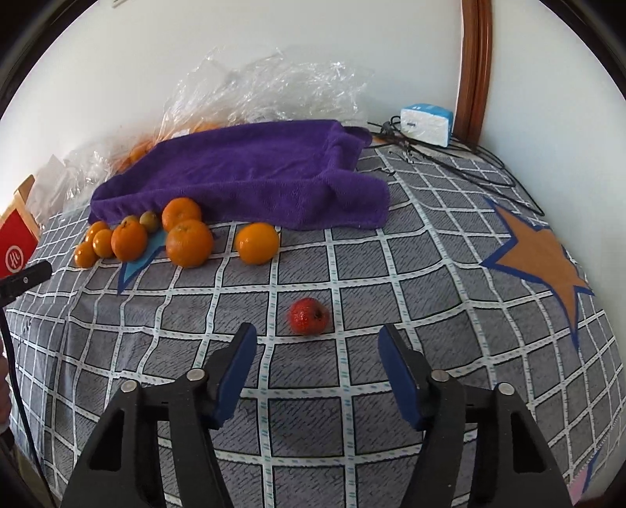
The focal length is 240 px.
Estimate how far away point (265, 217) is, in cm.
20.7
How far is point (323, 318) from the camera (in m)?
0.136
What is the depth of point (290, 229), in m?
0.204
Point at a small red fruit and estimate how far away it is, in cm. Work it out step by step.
Location: (309, 316)
Edge pixels: (288, 316), (329, 316)
Size in the image = 329 - 288 = 41 px
Real size ≈ 2.4 cm
Distance = focal length × real size / size in the image = 240 × 2.4 / 41 = 14.0 cm
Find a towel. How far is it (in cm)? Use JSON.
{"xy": [292, 157], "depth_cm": 29.4}
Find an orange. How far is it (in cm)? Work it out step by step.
Location: (257, 242)
Edge pixels: (238, 252), (277, 233)
Size in the image = √((277 - 238)² + (252 - 233)²) = 43 px
Real size ≈ 3.1 cm
Distance = focal length × real size / size in the image = 240 × 3.1 / 43 = 17.3 cm
